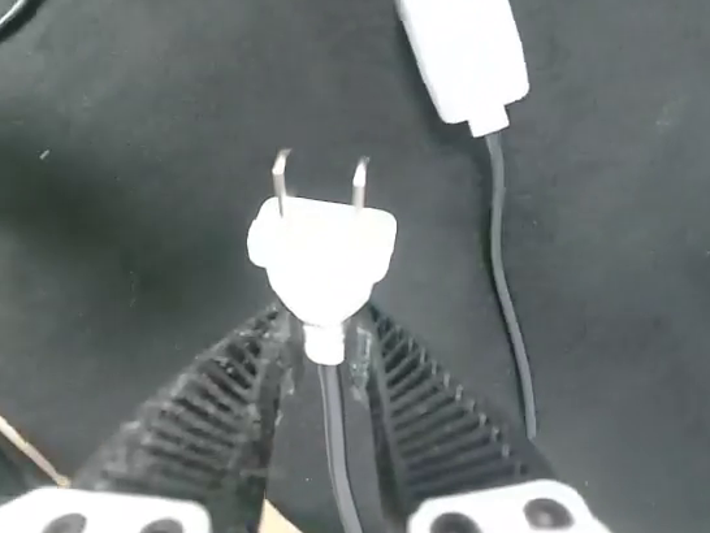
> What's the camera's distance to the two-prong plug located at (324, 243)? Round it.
Roughly 0.11m
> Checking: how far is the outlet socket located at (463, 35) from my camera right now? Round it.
Roughly 0.19m
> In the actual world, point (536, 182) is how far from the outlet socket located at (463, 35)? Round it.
Roughly 0.07m
